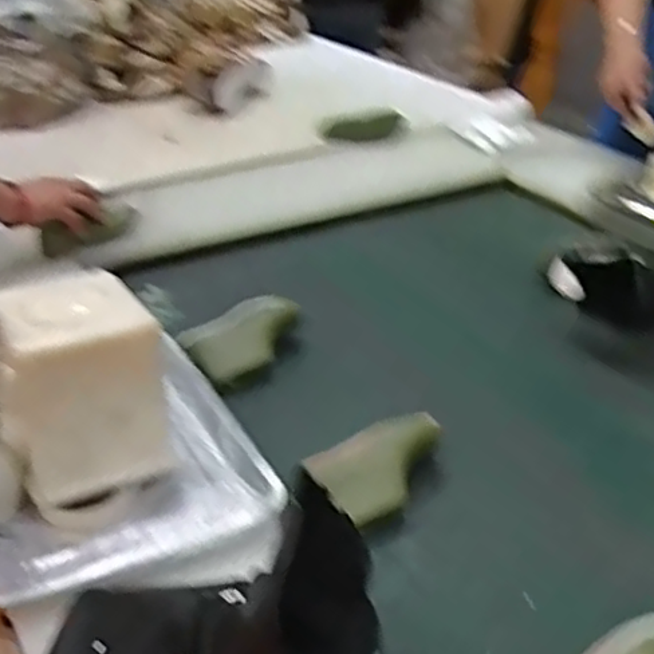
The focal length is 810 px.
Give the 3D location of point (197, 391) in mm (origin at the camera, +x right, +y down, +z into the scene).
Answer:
(-145, 74, 907)

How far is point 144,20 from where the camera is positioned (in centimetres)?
205.6

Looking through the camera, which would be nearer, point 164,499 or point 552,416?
point 164,499

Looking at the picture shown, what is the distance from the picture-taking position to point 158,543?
703mm

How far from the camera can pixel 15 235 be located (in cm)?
124.6

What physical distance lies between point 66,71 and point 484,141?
0.94 meters

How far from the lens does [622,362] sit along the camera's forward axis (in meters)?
1.07

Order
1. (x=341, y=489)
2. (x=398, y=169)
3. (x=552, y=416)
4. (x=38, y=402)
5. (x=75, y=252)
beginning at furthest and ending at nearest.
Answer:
1. (x=398, y=169)
2. (x=75, y=252)
3. (x=552, y=416)
4. (x=341, y=489)
5. (x=38, y=402)

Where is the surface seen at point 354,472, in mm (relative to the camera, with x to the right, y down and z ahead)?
(28, 147, 809)

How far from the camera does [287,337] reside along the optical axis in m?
1.11

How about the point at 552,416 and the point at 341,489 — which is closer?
the point at 341,489

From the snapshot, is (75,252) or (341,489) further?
(75,252)

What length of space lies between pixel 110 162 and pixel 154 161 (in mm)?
105

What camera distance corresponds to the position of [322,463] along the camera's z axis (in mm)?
838

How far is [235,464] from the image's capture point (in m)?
0.83

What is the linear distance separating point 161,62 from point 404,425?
4.748 feet

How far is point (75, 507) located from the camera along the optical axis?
74.4cm

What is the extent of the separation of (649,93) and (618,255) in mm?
627

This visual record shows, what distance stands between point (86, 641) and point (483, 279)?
2.701ft

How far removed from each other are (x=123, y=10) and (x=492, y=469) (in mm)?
1575

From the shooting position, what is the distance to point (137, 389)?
731mm

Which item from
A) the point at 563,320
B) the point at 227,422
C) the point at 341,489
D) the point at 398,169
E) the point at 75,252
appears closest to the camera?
the point at 341,489

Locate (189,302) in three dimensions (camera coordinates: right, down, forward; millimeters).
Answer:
(-209, -36, 1243)
